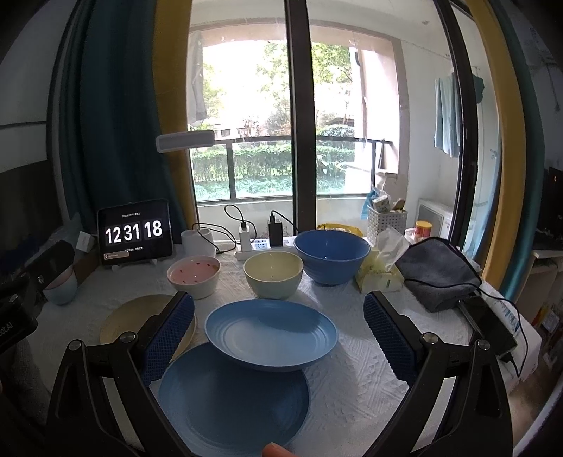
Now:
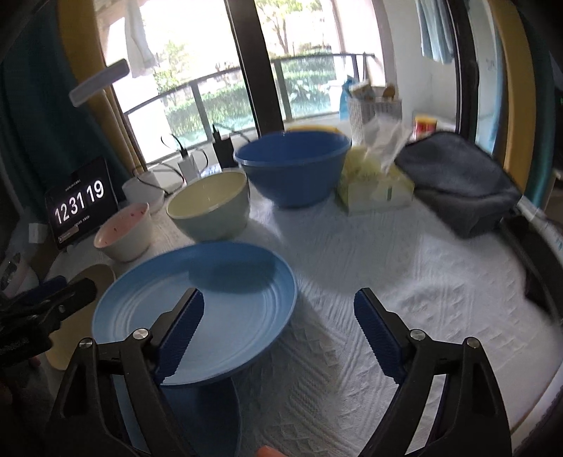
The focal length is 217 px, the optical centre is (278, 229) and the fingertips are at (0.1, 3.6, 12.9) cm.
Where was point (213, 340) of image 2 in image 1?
[284, 353]
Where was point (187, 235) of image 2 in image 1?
[251, 291]
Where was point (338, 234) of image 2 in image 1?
[354, 306]
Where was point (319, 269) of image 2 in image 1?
[343, 324]
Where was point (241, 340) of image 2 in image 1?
[302, 356]
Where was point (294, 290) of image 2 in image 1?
[335, 330]
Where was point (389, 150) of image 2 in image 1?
[392, 255]
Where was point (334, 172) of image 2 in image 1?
[356, 267]
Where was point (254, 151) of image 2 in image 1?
[305, 242]
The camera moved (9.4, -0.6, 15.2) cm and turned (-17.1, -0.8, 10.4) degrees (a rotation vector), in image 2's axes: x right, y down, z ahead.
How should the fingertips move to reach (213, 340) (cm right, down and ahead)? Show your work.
In image 1: (284, 353)
Lens distortion: too large to triangulate
Depth ≈ 16.7 cm
Right of the camera ≈ -5.8 cm
Down from the camera ≈ 9.8 cm
From the fingertips = (right, down, depth) − fingertips = (-5.8, 9.8, 16.7) − (0.1, 3.6, 12.9) = (-5.9, 6.2, 3.8) cm
Would closing now pinch that exact spot? no
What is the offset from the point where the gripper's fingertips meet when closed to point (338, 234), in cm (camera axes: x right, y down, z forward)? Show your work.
In image 1: (354, 306)
Lens distortion: too large to triangulate
Depth ≈ 25.1 cm
Right of the camera ≈ 7.1 cm
Down from the camera ≈ 0.6 cm
From the fingertips = (right, down, depth) − fingertips = (7.1, 0.6, 25.1) − (0.1, 3.6, 12.9) = (7.0, -3.0, 12.2) cm
Would closing now pinch that exact spot? no
